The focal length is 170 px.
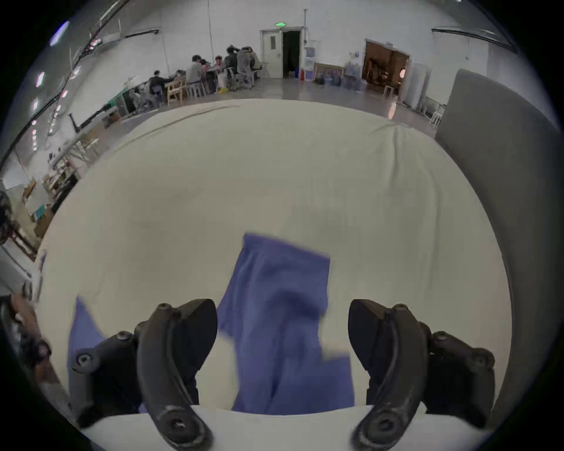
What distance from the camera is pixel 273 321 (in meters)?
0.177

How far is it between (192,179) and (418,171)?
60.7cm

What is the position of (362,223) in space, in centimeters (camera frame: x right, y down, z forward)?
(13.6, -0.3, 26.0)

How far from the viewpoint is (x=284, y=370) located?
0.464ft

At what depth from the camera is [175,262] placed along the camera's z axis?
0.716 ft

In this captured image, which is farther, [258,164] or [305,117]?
[305,117]

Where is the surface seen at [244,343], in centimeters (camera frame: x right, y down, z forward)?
(-4.4, 13.7, 15.9)

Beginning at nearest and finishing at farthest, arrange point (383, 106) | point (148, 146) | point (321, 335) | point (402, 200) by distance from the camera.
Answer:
point (321, 335), point (402, 200), point (148, 146), point (383, 106)

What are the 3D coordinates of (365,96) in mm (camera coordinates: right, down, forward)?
(2496, -3862, 3572)

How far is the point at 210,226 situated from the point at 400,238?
32.2 cm

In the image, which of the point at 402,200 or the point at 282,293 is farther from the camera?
the point at 402,200

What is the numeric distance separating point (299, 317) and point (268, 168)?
29.1cm

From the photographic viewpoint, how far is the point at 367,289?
0.197m

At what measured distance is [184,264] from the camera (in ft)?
0.712

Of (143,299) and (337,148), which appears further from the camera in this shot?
(337,148)

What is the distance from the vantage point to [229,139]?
0.434 meters

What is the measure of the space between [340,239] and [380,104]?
4930 millimetres

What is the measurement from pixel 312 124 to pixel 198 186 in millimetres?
425

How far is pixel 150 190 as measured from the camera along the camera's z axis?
31.6 centimetres

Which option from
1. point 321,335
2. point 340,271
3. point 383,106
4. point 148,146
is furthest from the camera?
point 383,106

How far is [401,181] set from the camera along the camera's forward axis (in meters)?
0.332

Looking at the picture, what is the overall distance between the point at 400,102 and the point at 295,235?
6926 mm

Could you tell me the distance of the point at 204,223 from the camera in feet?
0.852
